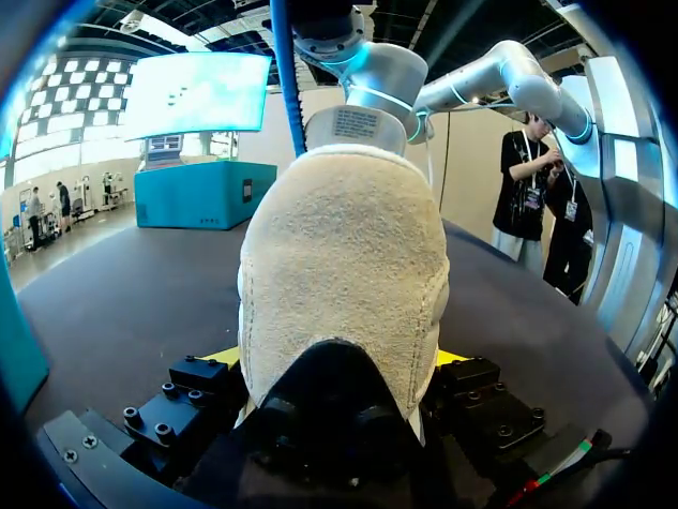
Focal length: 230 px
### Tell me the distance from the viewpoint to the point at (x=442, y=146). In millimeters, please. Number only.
1873

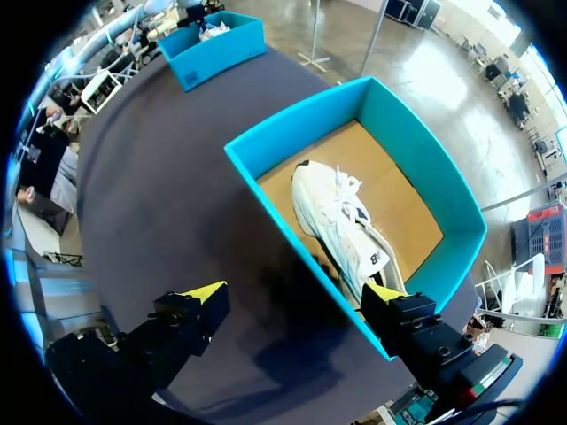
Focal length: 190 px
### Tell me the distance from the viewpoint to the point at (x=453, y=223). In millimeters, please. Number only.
295

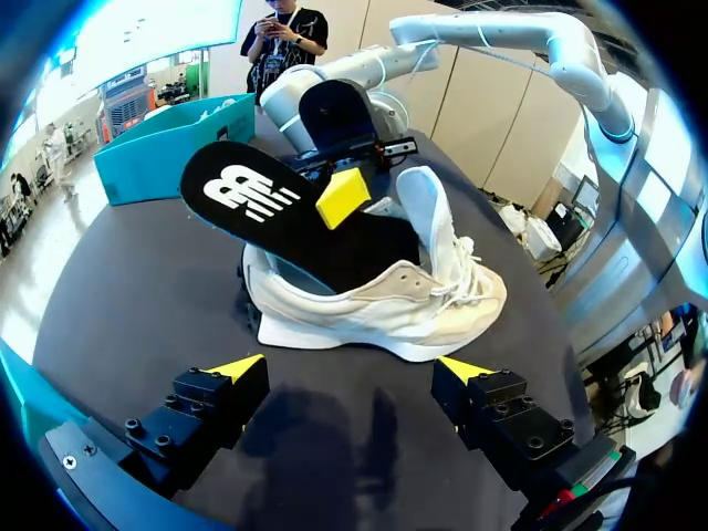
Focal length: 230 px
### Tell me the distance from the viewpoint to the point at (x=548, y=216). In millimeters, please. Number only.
1939

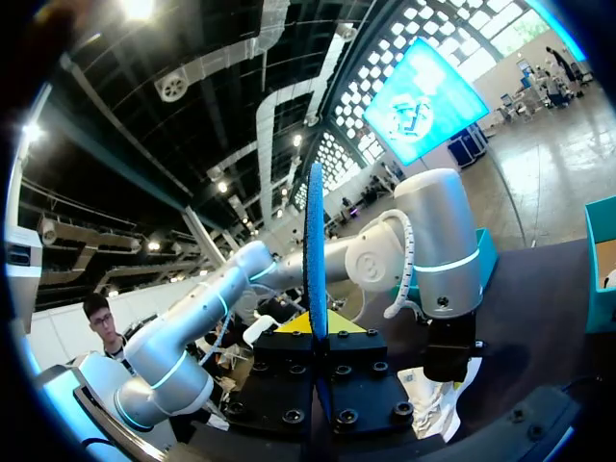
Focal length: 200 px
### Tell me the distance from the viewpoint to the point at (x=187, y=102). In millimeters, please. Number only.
3368

